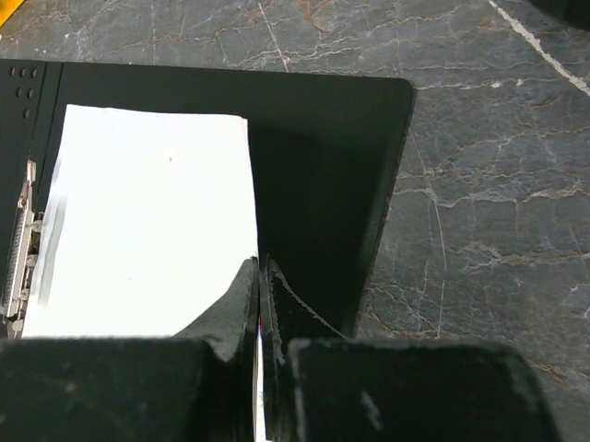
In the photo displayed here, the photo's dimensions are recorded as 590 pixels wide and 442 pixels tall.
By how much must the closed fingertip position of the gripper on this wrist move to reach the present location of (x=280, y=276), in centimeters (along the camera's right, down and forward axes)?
(0.9, 0.0, -2.8)

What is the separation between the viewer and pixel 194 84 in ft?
0.687

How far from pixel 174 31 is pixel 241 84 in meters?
0.060

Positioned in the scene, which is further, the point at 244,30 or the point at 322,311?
the point at 244,30

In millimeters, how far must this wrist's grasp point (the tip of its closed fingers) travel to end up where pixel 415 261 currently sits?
60

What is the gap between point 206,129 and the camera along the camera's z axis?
0.659 feet

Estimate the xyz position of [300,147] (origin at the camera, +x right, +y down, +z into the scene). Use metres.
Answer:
(0.002, -0.033, 0.181)

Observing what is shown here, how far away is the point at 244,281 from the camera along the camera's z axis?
0.377 feet

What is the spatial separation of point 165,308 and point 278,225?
81mm

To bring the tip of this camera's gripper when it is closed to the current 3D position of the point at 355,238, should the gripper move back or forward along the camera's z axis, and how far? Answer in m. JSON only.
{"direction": "forward", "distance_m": 0.019}

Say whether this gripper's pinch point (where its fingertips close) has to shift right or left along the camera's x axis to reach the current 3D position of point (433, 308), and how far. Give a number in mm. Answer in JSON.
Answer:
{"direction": "right", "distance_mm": 65}

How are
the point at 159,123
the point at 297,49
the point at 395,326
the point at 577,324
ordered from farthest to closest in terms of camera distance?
the point at 159,123
the point at 297,49
the point at 395,326
the point at 577,324

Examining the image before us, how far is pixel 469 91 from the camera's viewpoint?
153mm

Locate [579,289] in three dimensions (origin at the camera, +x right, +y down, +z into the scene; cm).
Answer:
(9.2, 2.2, 13.5)

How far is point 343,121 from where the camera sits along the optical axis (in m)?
0.173

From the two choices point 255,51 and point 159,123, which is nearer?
point 255,51

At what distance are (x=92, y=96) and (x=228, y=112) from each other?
0.359 ft

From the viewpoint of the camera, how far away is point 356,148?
169 millimetres

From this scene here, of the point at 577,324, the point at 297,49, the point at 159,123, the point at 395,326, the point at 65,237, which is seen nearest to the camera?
the point at 577,324

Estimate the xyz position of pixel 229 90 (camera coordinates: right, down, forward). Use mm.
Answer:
(-34, -66, 200)

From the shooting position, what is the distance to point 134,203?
0.729 feet

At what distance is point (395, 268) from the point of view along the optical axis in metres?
0.160

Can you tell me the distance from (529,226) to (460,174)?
2.9 centimetres

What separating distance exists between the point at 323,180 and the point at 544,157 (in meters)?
0.080

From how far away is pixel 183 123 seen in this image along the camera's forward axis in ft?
0.685

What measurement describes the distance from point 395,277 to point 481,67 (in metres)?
0.084

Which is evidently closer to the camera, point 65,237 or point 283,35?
point 283,35
